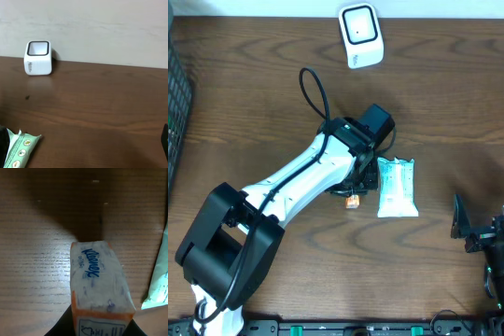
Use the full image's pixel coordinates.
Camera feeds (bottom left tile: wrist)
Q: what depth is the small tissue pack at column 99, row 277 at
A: 0.067 meters
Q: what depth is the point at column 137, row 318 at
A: 0.169 meters
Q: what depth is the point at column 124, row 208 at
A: 0.118 meters
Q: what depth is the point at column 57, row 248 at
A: 0.131 meters
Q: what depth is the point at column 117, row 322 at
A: 0.062 meters
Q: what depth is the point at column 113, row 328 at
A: 0.060 meters
